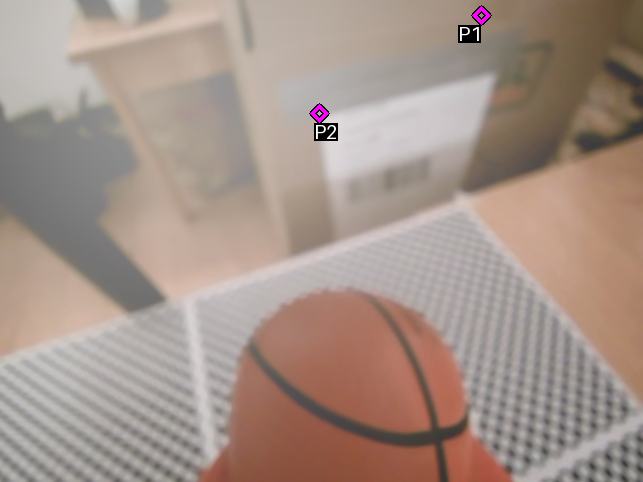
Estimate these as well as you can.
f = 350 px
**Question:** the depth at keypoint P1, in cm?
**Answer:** 32.4 cm

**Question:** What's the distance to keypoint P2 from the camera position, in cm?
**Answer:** 35.6 cm

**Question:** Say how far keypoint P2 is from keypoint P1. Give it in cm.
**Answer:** 17.4 cm

